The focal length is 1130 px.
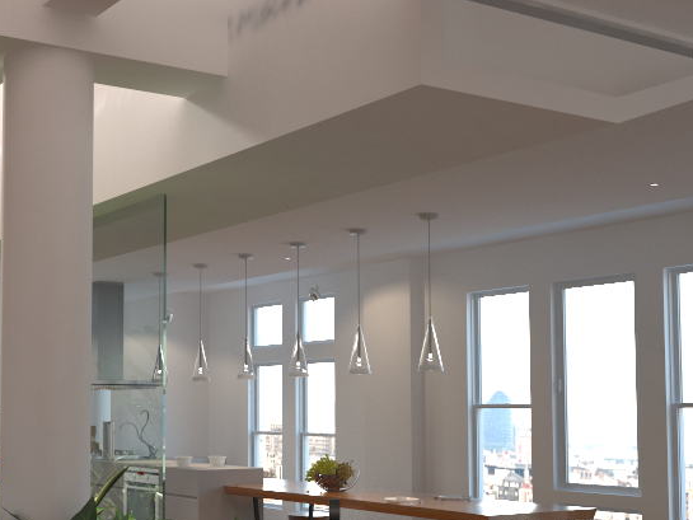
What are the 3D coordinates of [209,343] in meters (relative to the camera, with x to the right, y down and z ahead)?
(-1.68, 1.03, 13.69)

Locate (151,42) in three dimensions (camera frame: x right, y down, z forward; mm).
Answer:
(-723, -806, 4195)

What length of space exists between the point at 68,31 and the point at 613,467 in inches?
244

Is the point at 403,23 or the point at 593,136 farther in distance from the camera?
the point at 593,136

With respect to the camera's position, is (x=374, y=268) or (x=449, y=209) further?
(x=374, y=268)

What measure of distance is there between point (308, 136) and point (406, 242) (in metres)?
4.38

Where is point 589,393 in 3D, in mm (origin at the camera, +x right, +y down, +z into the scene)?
(1903, 1059, 9062)

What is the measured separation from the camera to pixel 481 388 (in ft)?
33.0

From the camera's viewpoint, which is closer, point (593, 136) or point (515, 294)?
point (593, 136)

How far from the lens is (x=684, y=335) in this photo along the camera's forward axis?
27.8ft

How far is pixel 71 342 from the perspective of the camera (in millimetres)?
3880

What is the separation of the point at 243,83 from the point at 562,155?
1.98 meters

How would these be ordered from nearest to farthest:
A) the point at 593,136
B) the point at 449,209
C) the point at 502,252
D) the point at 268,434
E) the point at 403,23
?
1. the point at 403,23
2. the point at 593,136
3. the point at 449,209
4. the point at 502,252
5. the point at 268,434

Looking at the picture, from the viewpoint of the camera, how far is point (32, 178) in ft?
12.8

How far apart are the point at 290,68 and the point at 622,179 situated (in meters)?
2.80

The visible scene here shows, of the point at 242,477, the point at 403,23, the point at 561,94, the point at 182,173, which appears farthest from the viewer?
the point at 242,477

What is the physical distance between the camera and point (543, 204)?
6.94 meters

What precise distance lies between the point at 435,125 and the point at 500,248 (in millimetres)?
6011

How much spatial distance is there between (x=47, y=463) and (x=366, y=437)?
7.31 metres

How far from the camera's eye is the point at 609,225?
892cm

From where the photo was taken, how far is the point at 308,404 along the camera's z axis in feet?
39.8

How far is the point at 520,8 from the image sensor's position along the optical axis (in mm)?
4008

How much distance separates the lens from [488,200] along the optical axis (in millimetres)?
6785
